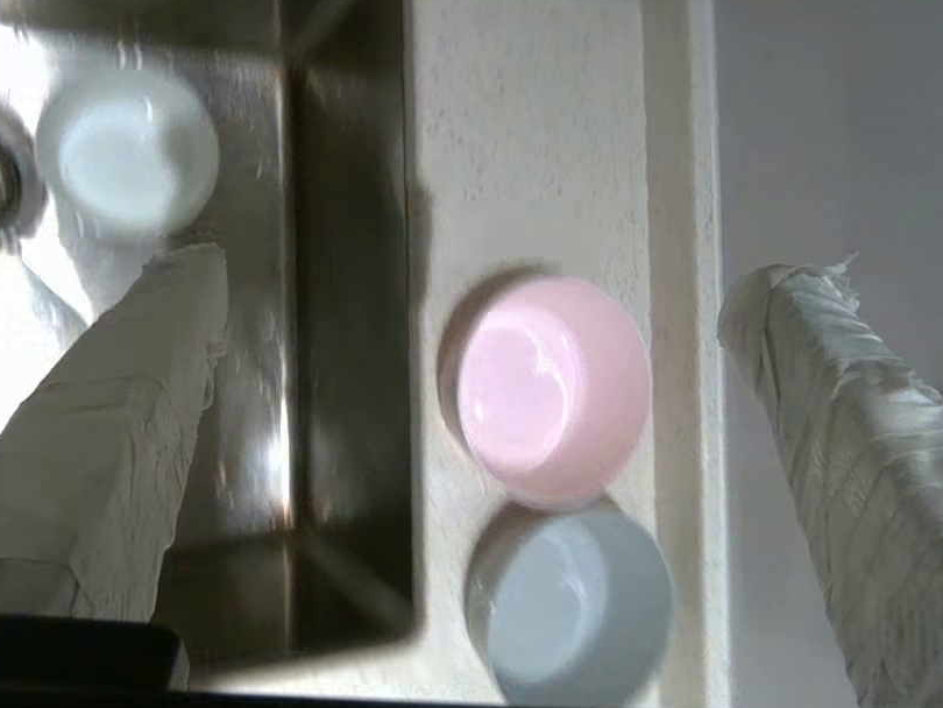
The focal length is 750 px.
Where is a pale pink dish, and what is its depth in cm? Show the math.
Pixel: (555, 366)
Opposite edges: (481, 462), (627, 315)
Apparent size = √((627 − 481)² + (462 − 315)²) = 207 px
Real size ≈ 12.6 cm
Depth = focal length × real size ÷ apparent size = 750 × 12.6 ÷ 207 = 45.7 cm
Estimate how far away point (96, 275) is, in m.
0.538
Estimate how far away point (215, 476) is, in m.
0.569
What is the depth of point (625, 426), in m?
0.455
